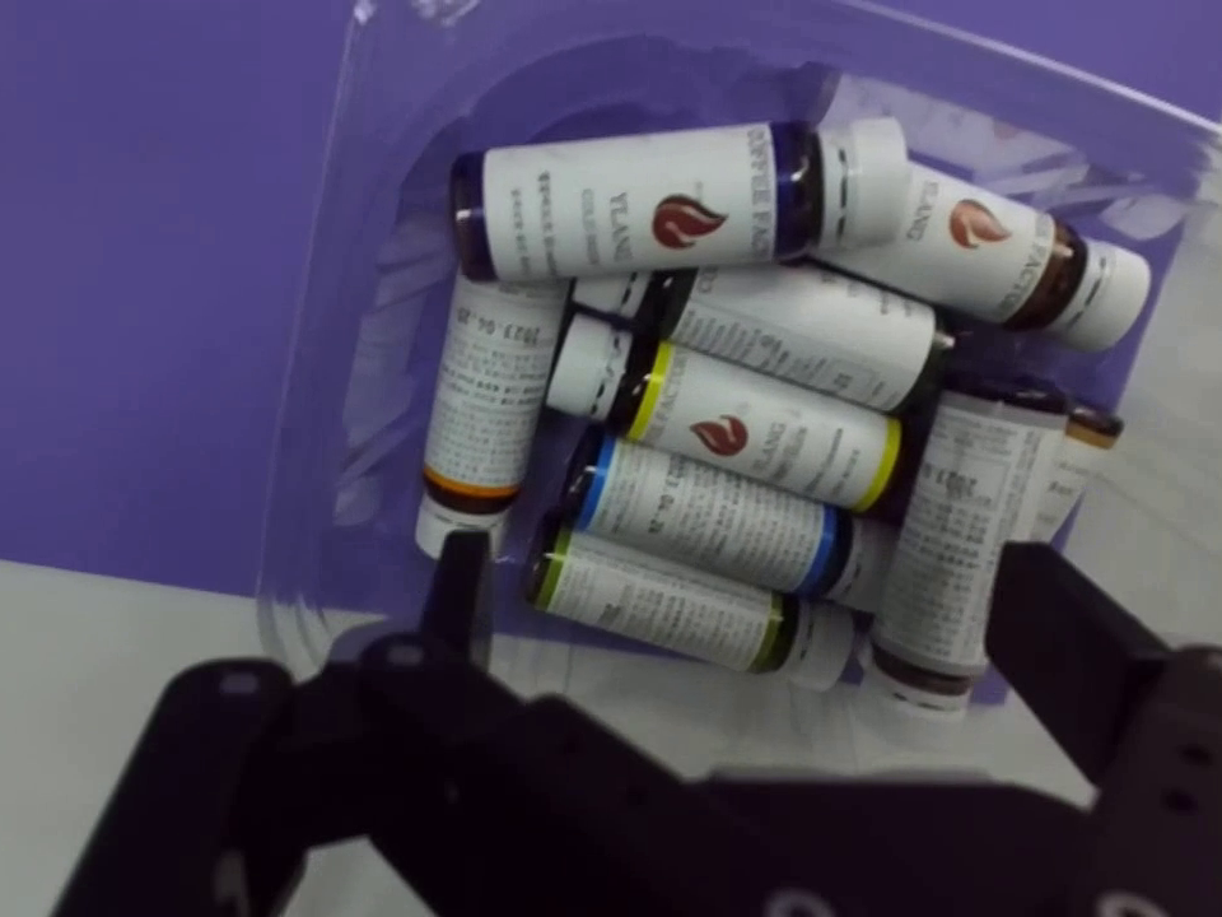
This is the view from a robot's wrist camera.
In actual size, the bigger of the off-white label at pixel (648,201) and the bottle at pixel (682,609) is the bottle.
Edge to edge, the off-white label at pixel (648,201) spans 2.3cm.
A gripper closing on the bottle at pixel (682,609) needs an opening of about 2.1cm.
